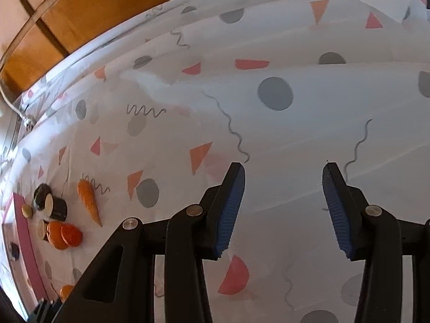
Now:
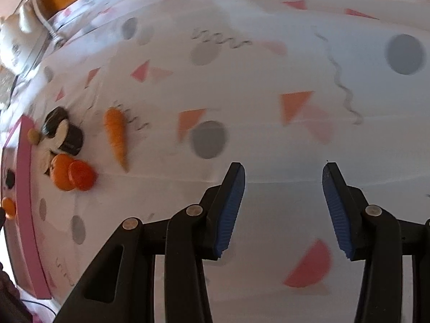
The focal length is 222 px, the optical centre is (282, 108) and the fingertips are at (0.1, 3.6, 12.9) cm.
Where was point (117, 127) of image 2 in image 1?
[88, 194]
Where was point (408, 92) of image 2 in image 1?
[289, 124]
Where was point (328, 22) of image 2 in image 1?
[212, 83]
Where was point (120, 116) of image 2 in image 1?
[89, 185]
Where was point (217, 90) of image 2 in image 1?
[148, 154]
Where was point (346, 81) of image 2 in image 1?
[236, 127]
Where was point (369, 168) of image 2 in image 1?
[261, 195]
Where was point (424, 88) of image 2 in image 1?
[302, 117]
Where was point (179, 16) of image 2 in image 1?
[114, 95]
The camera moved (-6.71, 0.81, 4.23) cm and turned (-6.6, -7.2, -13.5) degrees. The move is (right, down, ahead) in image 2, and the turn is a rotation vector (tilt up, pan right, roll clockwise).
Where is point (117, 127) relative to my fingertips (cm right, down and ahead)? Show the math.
In image 1: (88, 194)
Lens distortion: too large to triangulate
Depth ≈ 16.1 cm
Right of the camera ≈ -15.1 cm
Down from the camera ≈ 1.7 cm
From the fingertips = (right, down, depth) - fingertips = (-15.1, 1.7, 16.1) - (0.1, 3.6, 12.9) = (-15.2, -1.9, 3.2) cm
Between the fingers? no
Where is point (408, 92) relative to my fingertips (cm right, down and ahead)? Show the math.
In image 1: (289, 124)
Lens distortion: too large to triangulate
Depth ≈ 15.0 cm
Right of the camera ≈ 9.7 cm
Down from the camera ≈ -1.3 cm
From the fingertips = (right, down, depth) - fingertips = (9.7, -1.3, 15.0) - (0.1, 3.6, 12.9) = (9.6, -4.9, 2.1) cm
Between the fingers? no
